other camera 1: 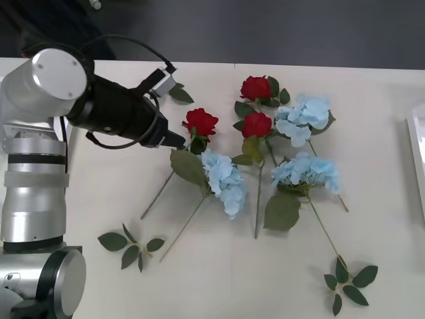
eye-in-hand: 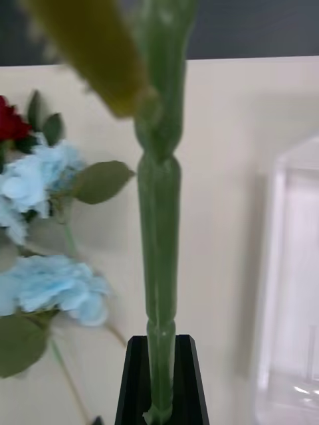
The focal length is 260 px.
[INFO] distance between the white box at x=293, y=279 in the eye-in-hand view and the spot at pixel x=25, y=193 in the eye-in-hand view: 353 millimetres
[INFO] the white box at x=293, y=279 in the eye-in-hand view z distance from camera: 347 millimetres
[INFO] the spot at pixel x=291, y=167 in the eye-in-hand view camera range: 364 millimetres
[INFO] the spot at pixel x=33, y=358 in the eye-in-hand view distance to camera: 395 millimetres
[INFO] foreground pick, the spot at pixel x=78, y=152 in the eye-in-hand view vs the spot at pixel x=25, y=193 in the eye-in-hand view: The spot at pixel x=25, y=193 in the eye-in-hand view
